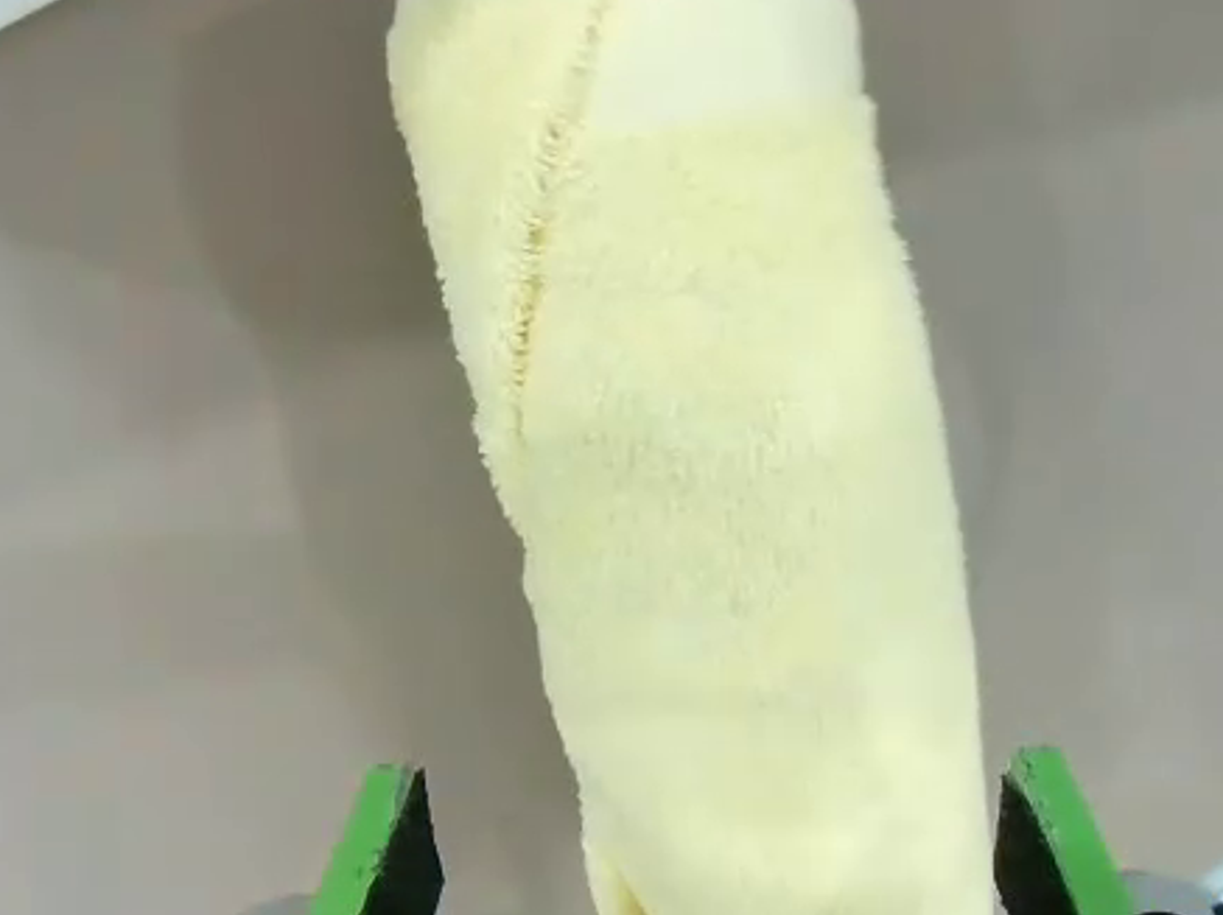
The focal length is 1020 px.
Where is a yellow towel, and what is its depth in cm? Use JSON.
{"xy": [703, 538], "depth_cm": 14.6}
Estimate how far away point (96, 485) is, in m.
0.18
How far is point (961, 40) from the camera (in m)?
0.21
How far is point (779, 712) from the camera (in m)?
0.15
